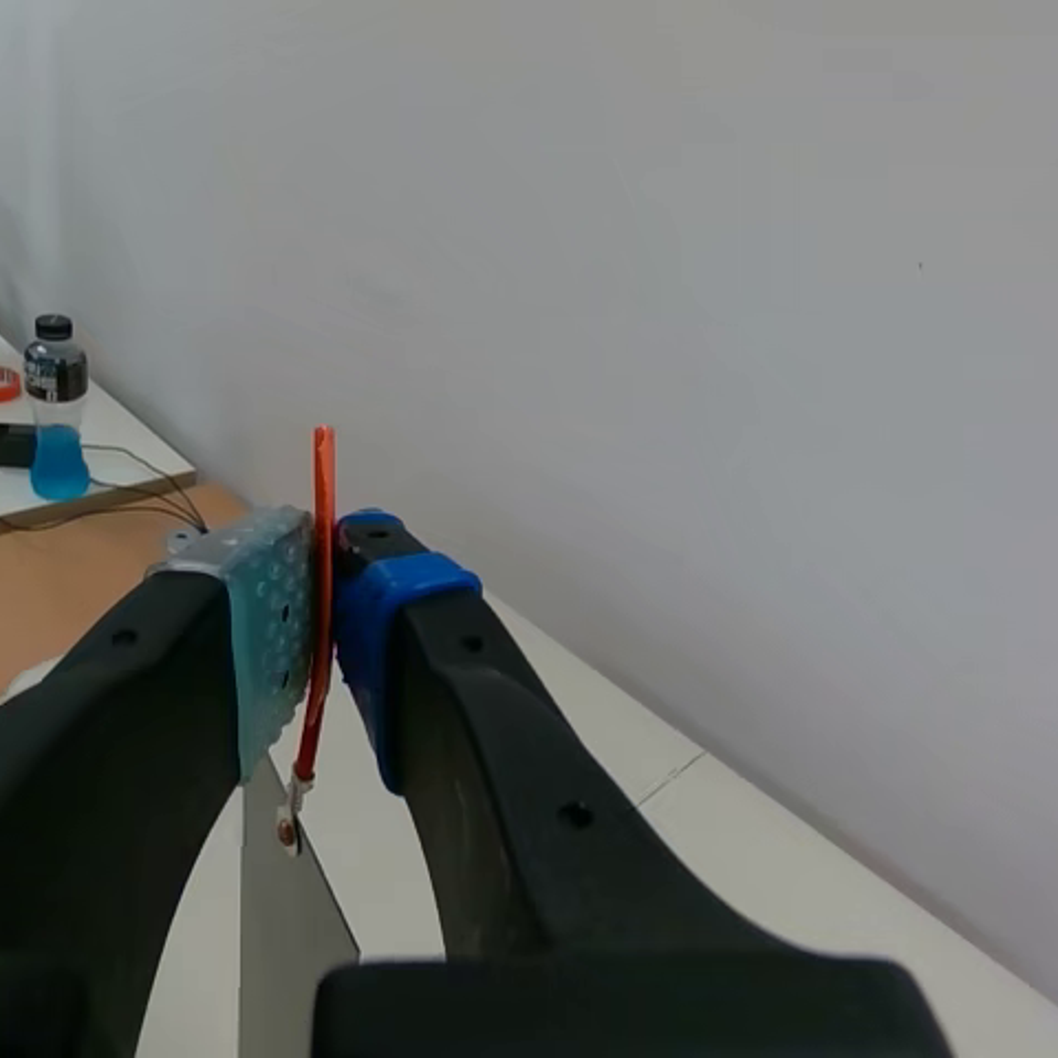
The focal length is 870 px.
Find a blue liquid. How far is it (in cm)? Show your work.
Pixel: (58, 463)
Opposite edges: (60, 426), (60, 499)
Apparent size = 499 - 426 = 73 px
Real size ≈ 8.9 cm
Depth = focal length · real size / apparent size = 870 · 8.9 / 73 = 106.1 cm
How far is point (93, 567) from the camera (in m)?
0.975
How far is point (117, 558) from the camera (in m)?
0.994
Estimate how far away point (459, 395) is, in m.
0.810
